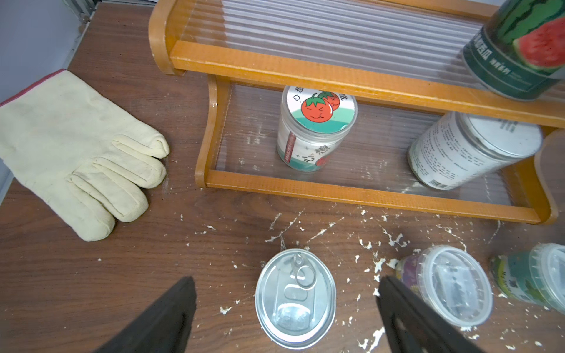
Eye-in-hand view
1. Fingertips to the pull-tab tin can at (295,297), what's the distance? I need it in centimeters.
10.4 centimeters
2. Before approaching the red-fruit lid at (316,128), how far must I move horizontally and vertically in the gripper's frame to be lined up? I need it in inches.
1.3 inches right and 1.4 inches up
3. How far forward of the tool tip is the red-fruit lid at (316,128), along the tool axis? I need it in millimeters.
138 millimeters
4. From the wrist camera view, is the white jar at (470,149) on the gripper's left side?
no
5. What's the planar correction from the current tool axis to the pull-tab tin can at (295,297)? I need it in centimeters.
1.1 centimeters right and 9.0 centimeters down
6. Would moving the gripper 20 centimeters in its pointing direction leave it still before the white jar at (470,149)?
no
